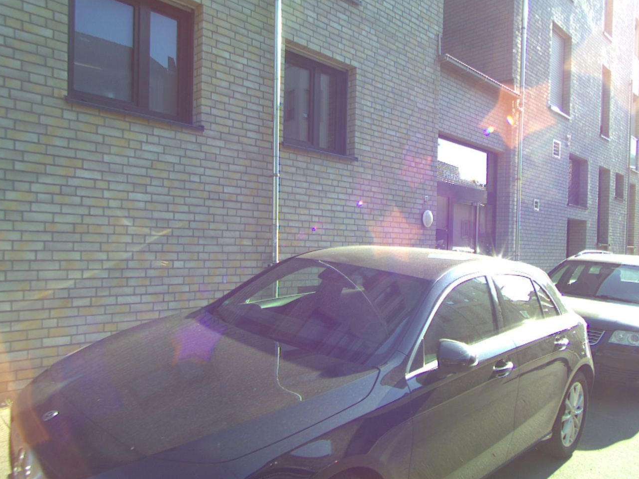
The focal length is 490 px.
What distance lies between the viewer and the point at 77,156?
417cm

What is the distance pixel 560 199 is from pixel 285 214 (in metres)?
9.29

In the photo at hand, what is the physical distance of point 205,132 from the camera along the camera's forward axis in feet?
17.1

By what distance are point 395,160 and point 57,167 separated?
16.7 ft

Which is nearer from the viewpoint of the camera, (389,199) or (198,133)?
(198,133)

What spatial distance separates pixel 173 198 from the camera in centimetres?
491

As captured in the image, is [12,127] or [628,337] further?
[628,337]

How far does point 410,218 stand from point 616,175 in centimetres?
1140

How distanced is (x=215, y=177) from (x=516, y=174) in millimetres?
7835

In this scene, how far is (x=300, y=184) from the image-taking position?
20.6 ft

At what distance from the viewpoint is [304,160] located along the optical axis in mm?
6299

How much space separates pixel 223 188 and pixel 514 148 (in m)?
7.63

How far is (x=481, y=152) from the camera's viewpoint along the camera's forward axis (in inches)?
520

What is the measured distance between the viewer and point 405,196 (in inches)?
316

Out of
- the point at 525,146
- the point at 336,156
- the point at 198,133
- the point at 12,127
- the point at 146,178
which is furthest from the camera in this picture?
the point at 525,146

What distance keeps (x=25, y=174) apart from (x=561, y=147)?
12486mm

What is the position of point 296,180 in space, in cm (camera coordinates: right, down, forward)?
(-31, -71, 621)

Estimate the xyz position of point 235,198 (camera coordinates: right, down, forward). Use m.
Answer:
(-0.97, -0.45, 5.54)

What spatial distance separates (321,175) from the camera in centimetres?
655

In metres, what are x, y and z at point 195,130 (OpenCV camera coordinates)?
(-1.31, -1.11, 5.10)

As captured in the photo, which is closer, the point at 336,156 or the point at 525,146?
the point at 336,156

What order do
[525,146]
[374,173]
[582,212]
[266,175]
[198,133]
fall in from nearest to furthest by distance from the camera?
[198,133]
[266,175]
[374,173]
[525,146]
[582,212]

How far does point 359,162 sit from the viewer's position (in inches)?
282
